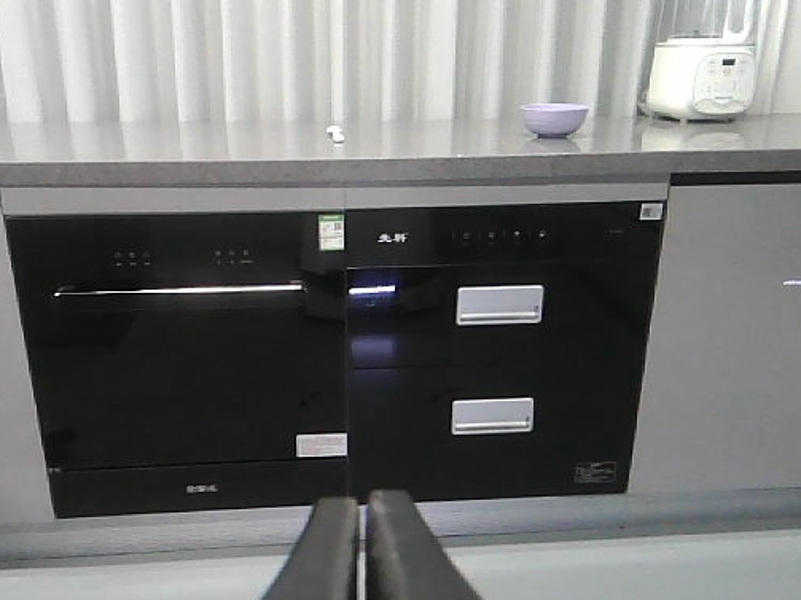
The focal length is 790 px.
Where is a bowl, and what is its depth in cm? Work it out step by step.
Position in the image: (553, 120)
Edge pixels: (524, 120), (583, 120)
Apparent span = 583 - 524 = 59 px
Real span ≈ 11.2 cm
Distance = focal length × real span / apparent span = 790 × 11.2 / 59 = 150.0 cm
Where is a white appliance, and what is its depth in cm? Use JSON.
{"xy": [704, 51], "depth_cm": 175.3}
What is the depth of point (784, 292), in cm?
152.5
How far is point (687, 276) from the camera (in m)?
1.500
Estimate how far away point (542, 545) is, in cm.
168.1
